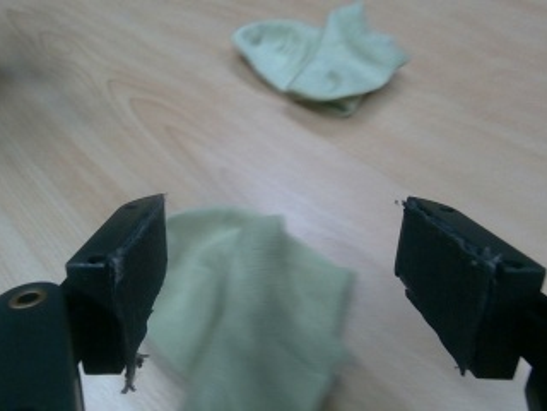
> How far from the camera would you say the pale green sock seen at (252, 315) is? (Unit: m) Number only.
0.155
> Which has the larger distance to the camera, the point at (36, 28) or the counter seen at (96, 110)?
point at (36, 28)
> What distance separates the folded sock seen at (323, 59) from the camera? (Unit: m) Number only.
0.240
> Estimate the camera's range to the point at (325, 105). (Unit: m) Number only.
0.233
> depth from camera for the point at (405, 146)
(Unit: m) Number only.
0.214
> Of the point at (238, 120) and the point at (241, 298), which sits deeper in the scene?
point at (238, 120)
